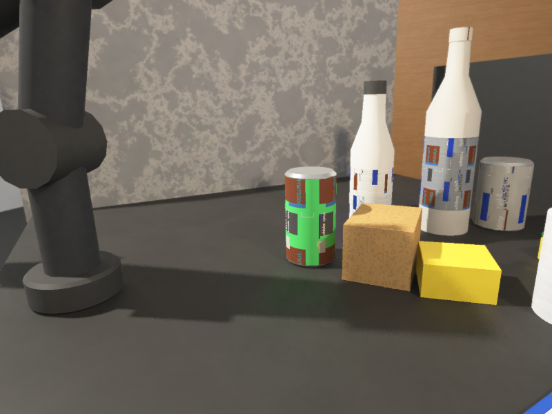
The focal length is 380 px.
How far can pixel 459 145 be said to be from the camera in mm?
554

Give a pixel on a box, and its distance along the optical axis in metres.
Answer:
(457, 272), 0.393 metres

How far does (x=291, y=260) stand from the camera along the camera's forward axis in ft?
1.64

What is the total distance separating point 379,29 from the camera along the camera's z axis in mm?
992

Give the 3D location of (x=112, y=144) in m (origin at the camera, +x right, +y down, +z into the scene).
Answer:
(-0.341, -0.130, 0.791)

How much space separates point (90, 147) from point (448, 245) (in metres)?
0.41

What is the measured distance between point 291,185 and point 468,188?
29.2cm

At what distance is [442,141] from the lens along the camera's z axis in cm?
56.1

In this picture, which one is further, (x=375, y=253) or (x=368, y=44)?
(x=368, y=44)

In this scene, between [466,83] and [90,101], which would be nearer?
[466,83]

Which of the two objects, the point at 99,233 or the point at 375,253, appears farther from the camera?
the point at 99,233

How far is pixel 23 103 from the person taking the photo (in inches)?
14.04

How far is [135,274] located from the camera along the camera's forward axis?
1.596 ft

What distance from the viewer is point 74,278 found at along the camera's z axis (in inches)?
15.72

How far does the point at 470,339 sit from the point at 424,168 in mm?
322

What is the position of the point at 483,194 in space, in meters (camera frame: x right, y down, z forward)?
(0.329, -0.019, 0.604)

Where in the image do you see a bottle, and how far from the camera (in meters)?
(450, 144), 0.556 meters

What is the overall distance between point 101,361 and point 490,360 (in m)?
0.32

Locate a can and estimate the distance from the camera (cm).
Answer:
(502, 193), 58.1 cm

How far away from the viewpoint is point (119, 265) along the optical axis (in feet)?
1.44
